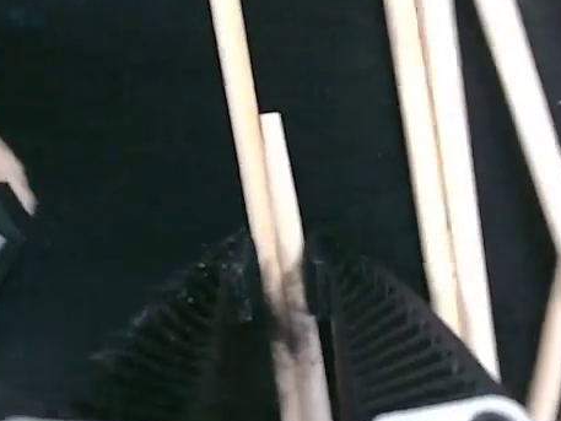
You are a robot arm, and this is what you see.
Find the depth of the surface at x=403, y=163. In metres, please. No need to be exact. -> 0.11 m
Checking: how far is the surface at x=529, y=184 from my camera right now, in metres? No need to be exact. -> 0.11 m
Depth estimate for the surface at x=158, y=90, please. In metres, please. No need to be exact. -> 0.11 m
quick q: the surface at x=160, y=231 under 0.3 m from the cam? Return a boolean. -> true
